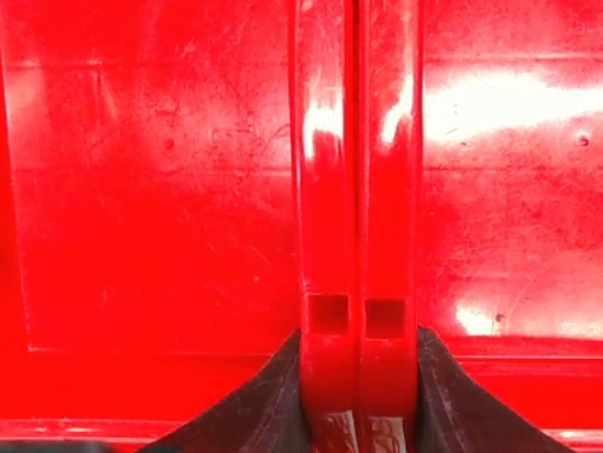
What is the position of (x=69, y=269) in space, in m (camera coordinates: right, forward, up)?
(-0.069, 0.188, -0.013)

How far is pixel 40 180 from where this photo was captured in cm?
18.8

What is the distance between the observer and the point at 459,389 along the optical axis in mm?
98

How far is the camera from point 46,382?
0.171 m

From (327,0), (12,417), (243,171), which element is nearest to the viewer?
(327,0)

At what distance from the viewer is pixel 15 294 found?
0.615ft

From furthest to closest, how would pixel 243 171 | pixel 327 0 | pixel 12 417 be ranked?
pixel 243 171
pixel 12 417
pixel 327 0

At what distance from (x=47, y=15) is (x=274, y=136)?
0.074 metres

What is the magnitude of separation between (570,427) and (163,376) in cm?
11.0

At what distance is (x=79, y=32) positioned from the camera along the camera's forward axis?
0.182m

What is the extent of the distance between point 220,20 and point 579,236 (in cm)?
11.9

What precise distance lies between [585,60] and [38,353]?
7.17 inches

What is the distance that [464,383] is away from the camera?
0.101 m

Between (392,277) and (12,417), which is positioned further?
(12,417)

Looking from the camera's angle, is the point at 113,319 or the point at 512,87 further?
the point at 113,319

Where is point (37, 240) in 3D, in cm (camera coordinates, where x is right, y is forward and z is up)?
(-7.9, 18.9, -0.5)

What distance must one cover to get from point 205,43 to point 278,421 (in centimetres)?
12.3

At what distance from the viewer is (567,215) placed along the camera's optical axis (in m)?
0.164

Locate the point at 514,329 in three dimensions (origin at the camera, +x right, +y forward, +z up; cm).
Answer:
(6.2, 16.8, -3.0)

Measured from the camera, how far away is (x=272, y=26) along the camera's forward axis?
17.3cm

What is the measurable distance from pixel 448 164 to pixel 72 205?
112 millimetres

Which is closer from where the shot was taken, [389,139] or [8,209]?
[389,139]

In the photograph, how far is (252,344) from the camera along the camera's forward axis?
0.592 feet
